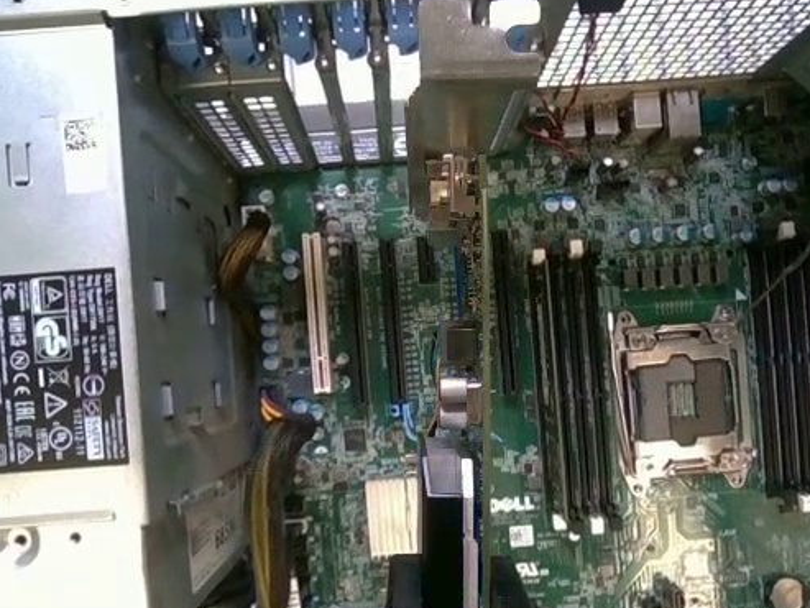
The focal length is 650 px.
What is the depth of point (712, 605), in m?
0.36
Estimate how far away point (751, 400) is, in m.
0.36
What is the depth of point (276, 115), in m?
0.28
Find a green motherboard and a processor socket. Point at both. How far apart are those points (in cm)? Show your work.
Green motherboard: at (666, 217), depth ≈ 35.7 cm
Processor socket: at (681, 373), depth ≈ 35.6 cm
Gap in the image plane ≈ 8.7 cm
Depth gap = 35.7 − 35.6 = 0.1 cm
Total distance = √(gap in the image plane² + depth gap²) = √(8.7² + 0.1²) = 8.7 cm
